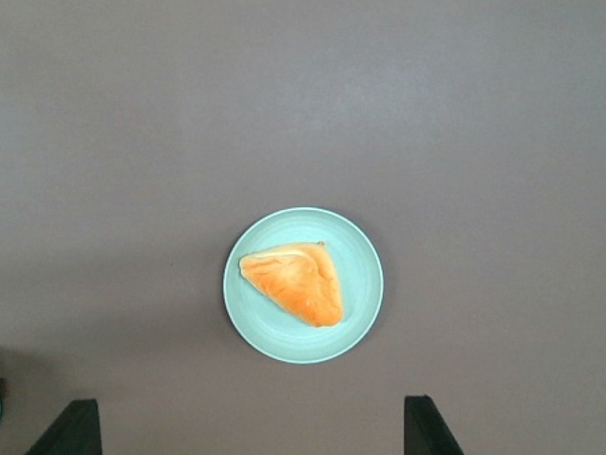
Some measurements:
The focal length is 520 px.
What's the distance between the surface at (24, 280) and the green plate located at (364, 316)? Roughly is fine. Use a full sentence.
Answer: Going straight from the surface at (24, 280) to the green plate located at (364, 316) covers 43 cm.
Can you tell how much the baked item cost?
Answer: No, I can't tell its price from the photo.
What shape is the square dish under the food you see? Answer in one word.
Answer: Round
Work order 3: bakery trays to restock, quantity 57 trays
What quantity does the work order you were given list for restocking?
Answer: 57 trays
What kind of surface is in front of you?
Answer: It is a plain, smooth grey-brown surface.
